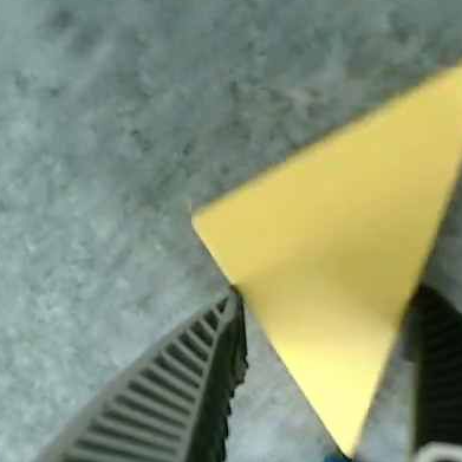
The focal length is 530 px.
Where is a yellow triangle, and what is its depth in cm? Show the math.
Location: (324, 240)
Edge pixels: (249, 183), (429, 252)
Span in pixels = √((429 − 249)² + (252 − 183)²) = 193 px
True span ≈ 4.7 cm
Depth = focal length × true span ÷ span in pixels = 530 × 4.7 ÷ 193 = 12.9 cm
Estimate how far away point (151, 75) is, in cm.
12.7
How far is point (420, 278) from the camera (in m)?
0.135
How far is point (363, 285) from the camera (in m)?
0.128
